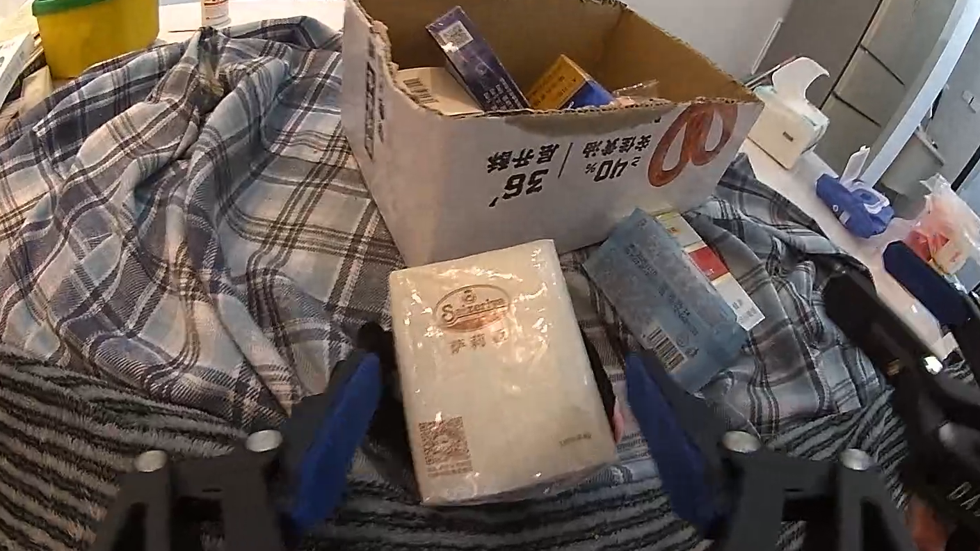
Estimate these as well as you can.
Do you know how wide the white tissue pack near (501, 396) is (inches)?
2.1 in.
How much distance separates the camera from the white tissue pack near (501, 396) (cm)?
11.3 cm.
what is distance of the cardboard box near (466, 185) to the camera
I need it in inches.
5.8 in.
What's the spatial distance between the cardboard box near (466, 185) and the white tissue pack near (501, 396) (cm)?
7.2 cm.
